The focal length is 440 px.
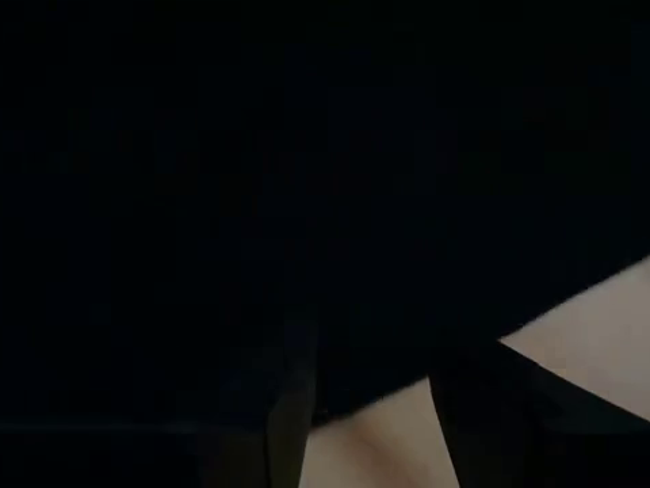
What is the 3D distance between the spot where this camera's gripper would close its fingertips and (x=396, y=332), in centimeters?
7.8

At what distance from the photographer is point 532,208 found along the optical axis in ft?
0.646

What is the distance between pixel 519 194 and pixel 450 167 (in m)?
0.034

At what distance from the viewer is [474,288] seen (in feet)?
0.617

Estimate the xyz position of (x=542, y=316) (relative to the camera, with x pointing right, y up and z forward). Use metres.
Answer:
(0.095, -0.032, 0.189)

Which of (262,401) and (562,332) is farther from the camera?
(562,332)

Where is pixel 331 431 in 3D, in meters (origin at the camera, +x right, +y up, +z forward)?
(0.003, -0.075, 0.175)

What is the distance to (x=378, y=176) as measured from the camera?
19.6 centimetres

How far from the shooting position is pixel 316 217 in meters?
0.189

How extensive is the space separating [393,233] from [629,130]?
12.8 centimetres

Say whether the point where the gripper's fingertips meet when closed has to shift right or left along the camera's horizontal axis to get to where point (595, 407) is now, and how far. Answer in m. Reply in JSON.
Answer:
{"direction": "right", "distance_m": 0.026}

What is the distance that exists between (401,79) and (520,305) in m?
0.117

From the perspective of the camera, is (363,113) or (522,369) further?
(363,113)

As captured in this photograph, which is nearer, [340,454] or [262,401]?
[262,401]

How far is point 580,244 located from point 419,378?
95 mm

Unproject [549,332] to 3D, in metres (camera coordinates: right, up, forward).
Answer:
(0.097, -0.038, 0.188)

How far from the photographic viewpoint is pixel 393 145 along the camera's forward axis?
0.657ft

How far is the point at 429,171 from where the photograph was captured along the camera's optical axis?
0.198 m

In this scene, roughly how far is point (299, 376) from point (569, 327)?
159 mm

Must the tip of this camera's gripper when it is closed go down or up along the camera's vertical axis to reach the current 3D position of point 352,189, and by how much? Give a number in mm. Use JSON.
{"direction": "up", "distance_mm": 43}

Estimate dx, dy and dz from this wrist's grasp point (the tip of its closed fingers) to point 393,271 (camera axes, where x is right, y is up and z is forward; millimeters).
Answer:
(17, 7, 78)

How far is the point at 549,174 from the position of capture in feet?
0.659

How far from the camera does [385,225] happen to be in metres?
0.191

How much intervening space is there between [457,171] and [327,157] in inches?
2.34

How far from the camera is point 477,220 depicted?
0.638 ft
